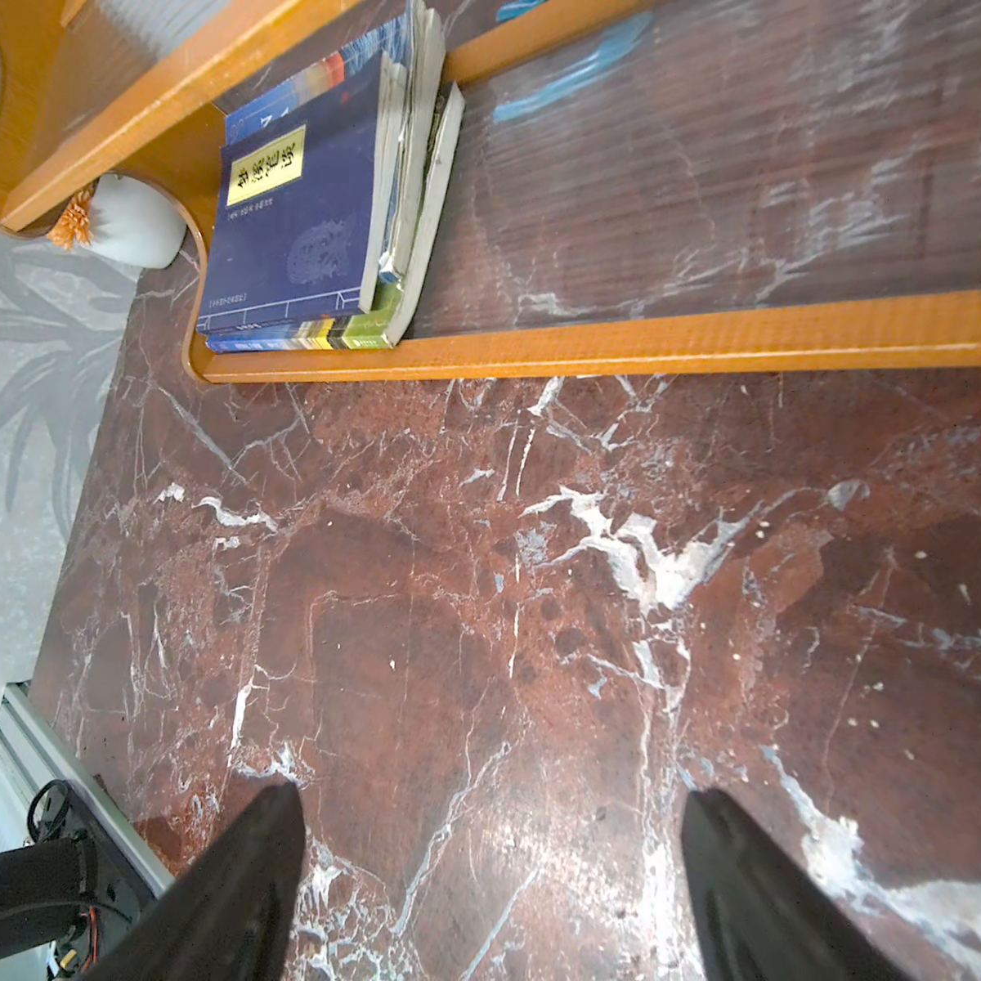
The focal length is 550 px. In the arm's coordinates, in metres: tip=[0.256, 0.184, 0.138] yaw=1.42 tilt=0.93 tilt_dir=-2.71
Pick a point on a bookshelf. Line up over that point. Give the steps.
Bookshelf: at (923, 304)
Spot straight below the gripper: (714, 729)
Error right in the picture ≈ 0.079 m
Error up in the picture ≈ 0.119 m
Picture right, in the arm's axes = (cos(yaw), sin(yaw)) = (cos(1.42), sin(1.42)) = (0.150, 0.989)
Picture up, in the arm's axes = (-sin(yaw), cos(yaw)) = (-0.989, 0.150)
Move = error right * picture right + error up * picture up = 0.079 * (0.150, 0.989) + 0.119 * (-0.989, 0.150) = (-0.106, 0.096) m
New position = tip + move = (0.256, 0.184) + (-0.106, 0.096) = (0.150, 0.280) m
Distance to move = sqrt((-0.106)^2 + 0.096^2) = 0.143 m
Already lined up (within 0.02 m)? 0.143 >= 0.02, so no
